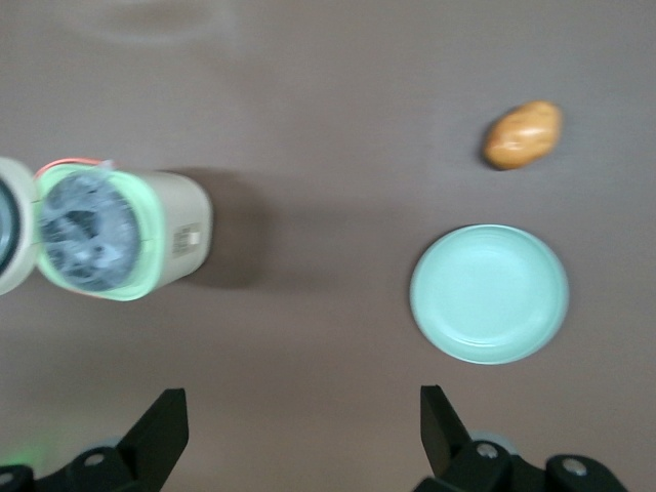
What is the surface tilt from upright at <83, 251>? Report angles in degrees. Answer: 86
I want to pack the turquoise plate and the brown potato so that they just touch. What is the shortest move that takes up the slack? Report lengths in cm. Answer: 7.4
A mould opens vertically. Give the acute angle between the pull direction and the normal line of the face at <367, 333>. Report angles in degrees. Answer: 0
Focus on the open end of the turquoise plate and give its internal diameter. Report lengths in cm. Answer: 18.6
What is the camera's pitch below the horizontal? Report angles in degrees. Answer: 75
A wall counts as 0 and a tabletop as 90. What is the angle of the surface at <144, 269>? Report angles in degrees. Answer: 46
